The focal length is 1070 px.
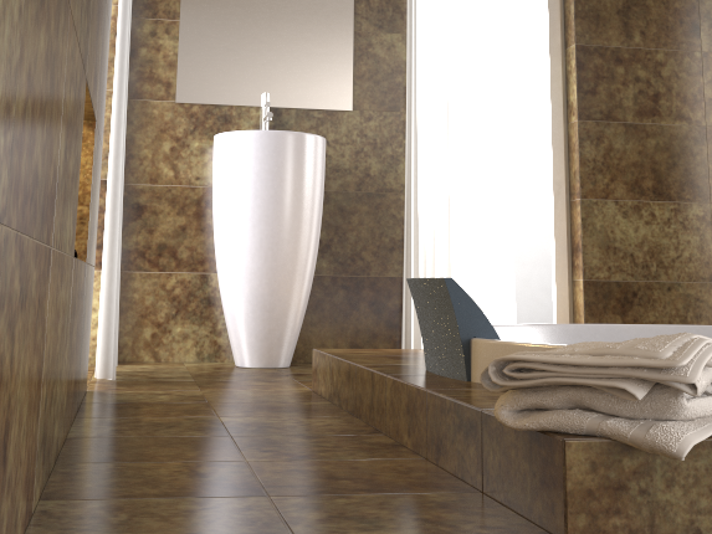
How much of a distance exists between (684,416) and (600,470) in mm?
129

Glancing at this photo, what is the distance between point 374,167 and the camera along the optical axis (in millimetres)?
4694

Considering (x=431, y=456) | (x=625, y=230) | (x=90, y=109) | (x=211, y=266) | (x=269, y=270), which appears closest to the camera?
(x=431, y=456)

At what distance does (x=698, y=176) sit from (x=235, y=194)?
7.25 feet

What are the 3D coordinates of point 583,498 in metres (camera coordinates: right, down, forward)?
(0.29, 0.29, 1.46)

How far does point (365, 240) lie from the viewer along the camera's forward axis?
15.4ft

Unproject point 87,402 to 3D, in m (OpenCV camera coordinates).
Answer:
(-0.71, 0.35, 2.95)

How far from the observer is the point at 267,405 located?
297 cm

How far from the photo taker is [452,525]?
153cm

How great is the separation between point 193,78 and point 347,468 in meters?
2.88

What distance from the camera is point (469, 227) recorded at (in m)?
4.73

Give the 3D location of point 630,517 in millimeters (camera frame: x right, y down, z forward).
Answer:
(349, 310, 1467)

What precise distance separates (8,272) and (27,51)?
0.71ft

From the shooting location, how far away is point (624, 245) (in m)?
4.92

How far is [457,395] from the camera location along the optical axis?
200cm

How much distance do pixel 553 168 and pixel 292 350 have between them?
1.53 m

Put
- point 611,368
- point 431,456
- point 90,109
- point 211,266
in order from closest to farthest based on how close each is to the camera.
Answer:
1. point 611,368
2. point 431,456
3. point 90,109
4. point 211,266

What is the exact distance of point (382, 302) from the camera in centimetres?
469

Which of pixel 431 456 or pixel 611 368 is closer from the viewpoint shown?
pixel 611 368

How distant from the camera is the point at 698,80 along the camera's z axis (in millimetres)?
5013

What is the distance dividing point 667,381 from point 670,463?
12cm
